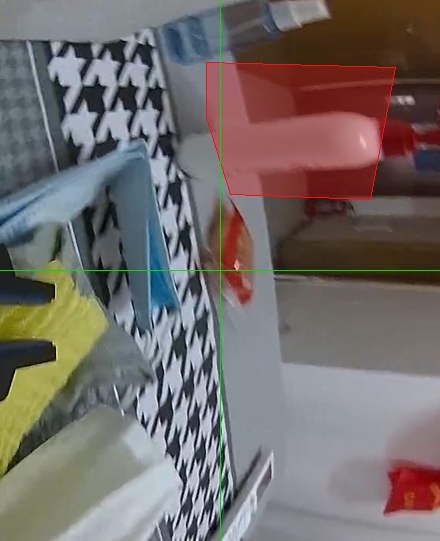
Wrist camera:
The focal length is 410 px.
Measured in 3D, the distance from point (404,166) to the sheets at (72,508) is 3.77 meters.
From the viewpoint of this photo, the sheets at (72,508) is 0.13 meters away.
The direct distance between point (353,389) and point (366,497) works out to 0.53 meters.
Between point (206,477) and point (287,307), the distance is 1.54 meters.
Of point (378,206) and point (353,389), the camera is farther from point (378,206).
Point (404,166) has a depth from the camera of 3.31 meters.
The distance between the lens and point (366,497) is 1.39 meters.
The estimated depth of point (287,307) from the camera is 1.84 meters.
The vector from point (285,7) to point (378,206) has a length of 3.59 meters.
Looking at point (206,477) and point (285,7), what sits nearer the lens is point (285,7).
